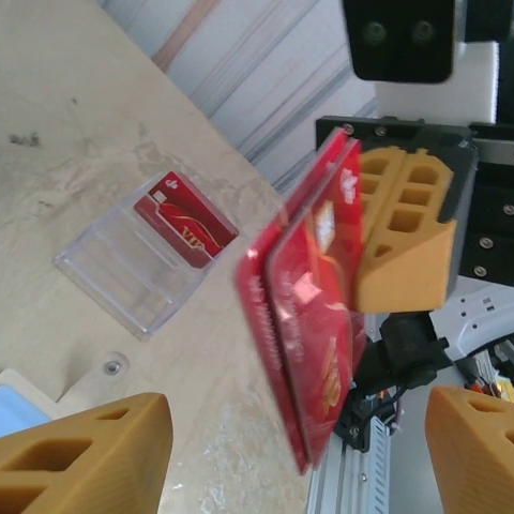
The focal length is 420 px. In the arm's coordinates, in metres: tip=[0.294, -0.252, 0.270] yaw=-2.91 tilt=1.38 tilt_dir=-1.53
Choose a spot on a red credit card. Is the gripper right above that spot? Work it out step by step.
Red credit card: at (175, 208)
Where the gripper would land: (294, 406)
Error right in the picture: about 0.019 m (as if seen from straight overhead; perspective puts the point's pixel left of the landing spot)
Error up in the picture: about 0.290 m
Picture right, in the arm's axes = (cos(yaw), sin(yaw)) = (cos(-2.91), sin(-2.91)) = (-0.973, -0.230)
Picture up, in the arm's axes = (-sin(yaw), cos(yaw)) = (0.230, -0.973)
Move = error right * picture right + error up * picture up = 0.019 * (-0.973, -0.230) + 0.290 * (0.230, -0.973) = (0.048, -0.287) m
Target = tip + move = (0.294, -0.252) + (0.048, -0.287) = (0.342, -0.539) m
Distance to move = sqrt(0.048^2 + (-0.287)^2) = 0.291 m
Lined up (within 0.02 m)? 0.291 >= 0.02, so no
